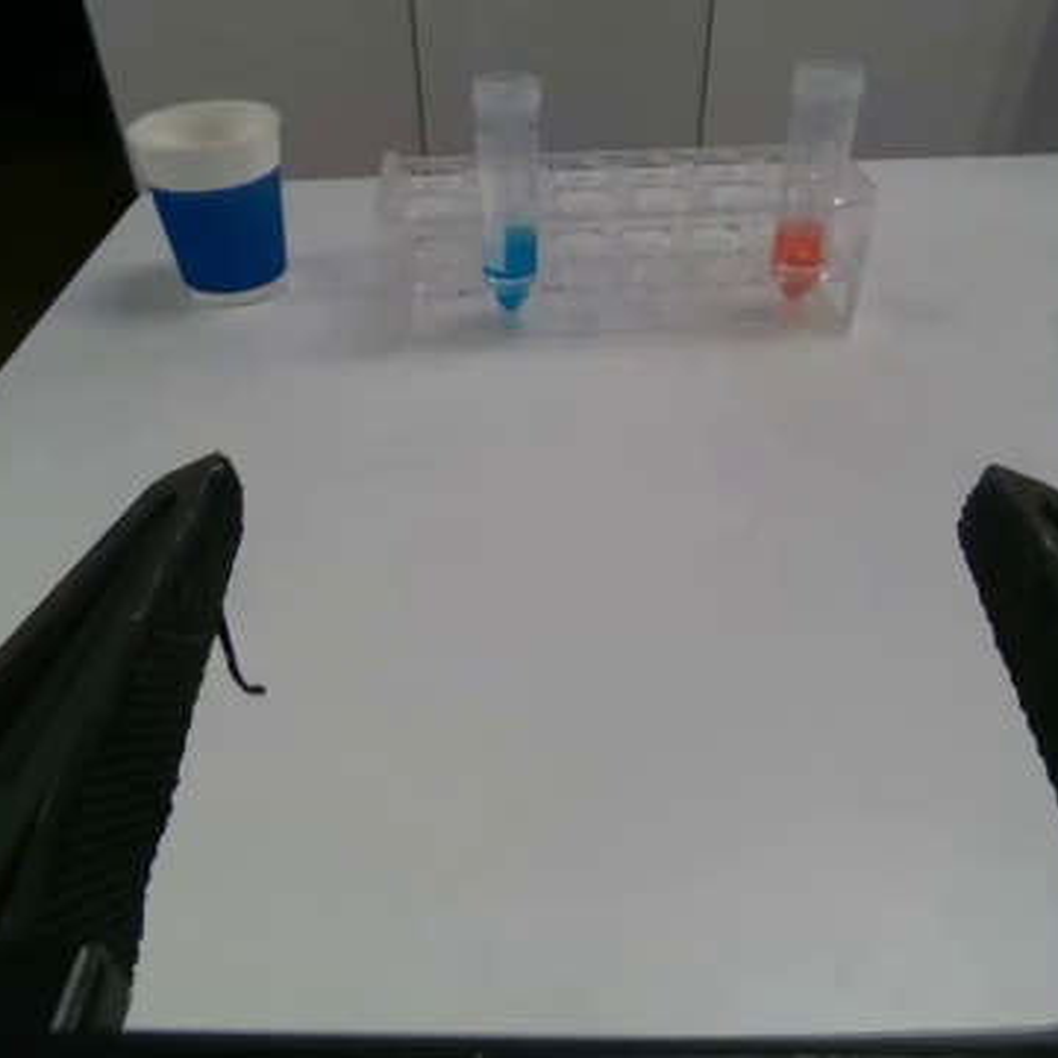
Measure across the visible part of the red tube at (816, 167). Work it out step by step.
Real size ~ 10.6 cm
Endpoints: (799, 296), (831, 63)
Apparent size = sqrt((831 - 799)**2 + (296 - 63)**2) = 235 px
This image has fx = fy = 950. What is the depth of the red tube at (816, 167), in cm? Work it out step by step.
Depth = focal length * real size / apparent size = 950 * 10.6 / 235 = 42.9 cm
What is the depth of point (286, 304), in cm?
52.6
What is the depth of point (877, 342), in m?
0.476
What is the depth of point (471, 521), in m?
0.380
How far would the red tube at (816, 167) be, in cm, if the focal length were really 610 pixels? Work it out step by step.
Depth = focal length * real size / apparent size = 610 * 10.6 / 235 = 27.5 cm
